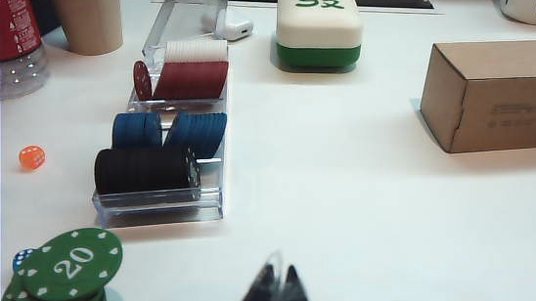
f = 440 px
Operator: What advance is still needed to bring the fingertips level with the bottle seen at (24, 74), in centimetres?
Robot: About 28.2 cm
Operator: Should you shift left or right to be lined up with the red chip seen at (140, 70)?
Robot: Left
Operator: Does the box seen at (499, 95) lie closer than 18 cm to the tips of the claw? Reply YES or NO.
Robot: NO
Operator: If we only count the gripper's forward direction, how far is the red chip seen at (140, 70) from the fingertips, in centimetres?
Robot: About 27.1 cm
